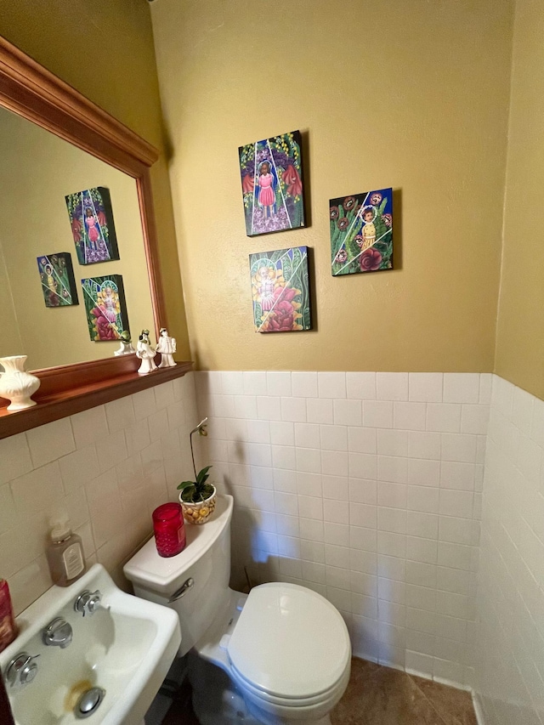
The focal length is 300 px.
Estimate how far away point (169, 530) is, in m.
0.95
